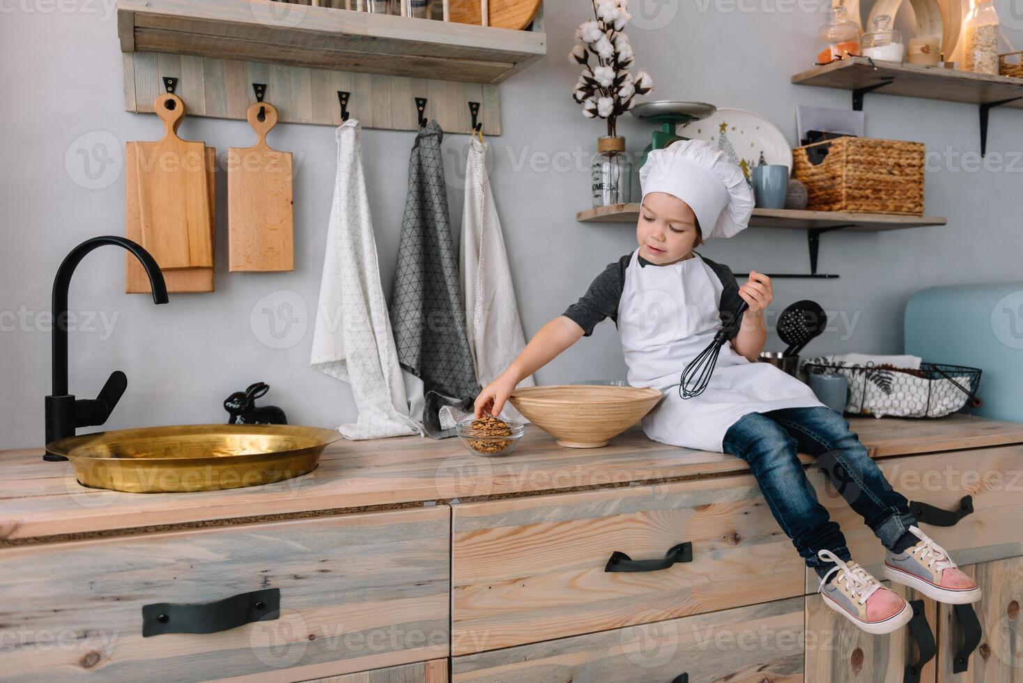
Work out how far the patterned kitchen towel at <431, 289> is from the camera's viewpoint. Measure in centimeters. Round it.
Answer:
225 cm
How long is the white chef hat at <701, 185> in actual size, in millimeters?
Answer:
229 mm
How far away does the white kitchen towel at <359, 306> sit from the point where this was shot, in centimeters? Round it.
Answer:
217 cm
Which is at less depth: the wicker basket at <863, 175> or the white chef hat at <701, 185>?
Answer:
the white chef hat
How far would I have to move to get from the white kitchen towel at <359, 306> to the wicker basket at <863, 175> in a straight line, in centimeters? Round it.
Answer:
116 cm
